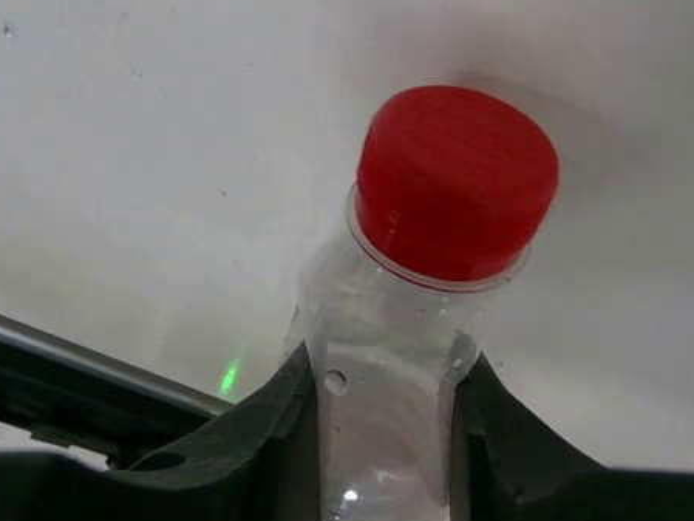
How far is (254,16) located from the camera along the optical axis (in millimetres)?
113

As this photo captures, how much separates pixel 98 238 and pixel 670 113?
0.495 ft

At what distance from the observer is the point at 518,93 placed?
0.114 m

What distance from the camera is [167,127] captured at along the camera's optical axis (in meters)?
0.140

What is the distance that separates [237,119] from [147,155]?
2.8cm

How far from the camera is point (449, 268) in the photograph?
0.321 ft

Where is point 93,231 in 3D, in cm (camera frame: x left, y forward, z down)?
(7.0, 17.7, -0.8)

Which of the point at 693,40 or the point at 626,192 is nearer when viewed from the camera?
the point at 693,40

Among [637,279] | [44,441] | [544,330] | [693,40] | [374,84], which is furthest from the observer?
[44,441]

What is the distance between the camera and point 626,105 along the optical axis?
0.110 m

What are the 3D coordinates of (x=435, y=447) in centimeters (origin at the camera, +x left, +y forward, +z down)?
(-1.9, 12.5, 3.9)

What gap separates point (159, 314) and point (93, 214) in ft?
0.161

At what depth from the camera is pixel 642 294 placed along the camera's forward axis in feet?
0.500

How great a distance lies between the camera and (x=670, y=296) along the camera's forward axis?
5.94 inches

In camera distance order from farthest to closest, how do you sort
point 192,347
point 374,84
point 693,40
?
point 192,347 > point 374,84 > point 693,40

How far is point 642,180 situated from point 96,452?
0.277 m

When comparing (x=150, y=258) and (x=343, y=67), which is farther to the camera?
(x=150, y=258)

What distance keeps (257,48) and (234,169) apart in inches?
1.37

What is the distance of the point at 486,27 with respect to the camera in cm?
10.5

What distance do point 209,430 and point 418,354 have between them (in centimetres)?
4.6

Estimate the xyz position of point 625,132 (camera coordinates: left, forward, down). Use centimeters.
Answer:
(-5.5, 11.5, -2.5)

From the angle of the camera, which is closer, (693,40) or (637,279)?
(693,40)

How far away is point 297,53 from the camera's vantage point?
117 mm
